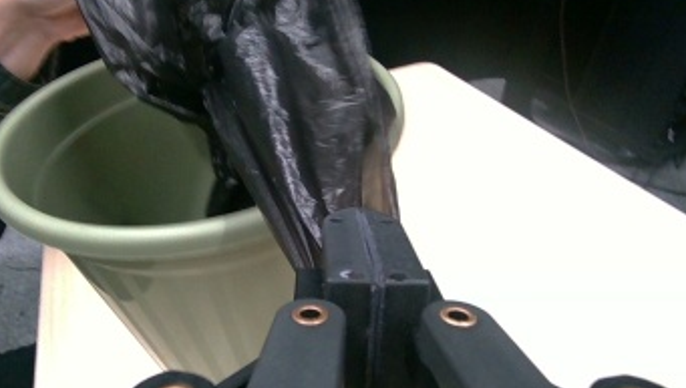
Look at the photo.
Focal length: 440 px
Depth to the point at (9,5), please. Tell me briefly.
About 32.1 cm.

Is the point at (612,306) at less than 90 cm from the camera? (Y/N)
Y

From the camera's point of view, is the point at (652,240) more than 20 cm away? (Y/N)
Y

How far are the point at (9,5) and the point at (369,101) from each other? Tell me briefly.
It comes to 32.8 cm.

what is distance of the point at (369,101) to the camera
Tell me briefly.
Around 16.3 cm.

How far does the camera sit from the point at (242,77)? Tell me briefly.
It's 15.1 cm away.

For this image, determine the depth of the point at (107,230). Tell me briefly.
16.1 cm, roughly.

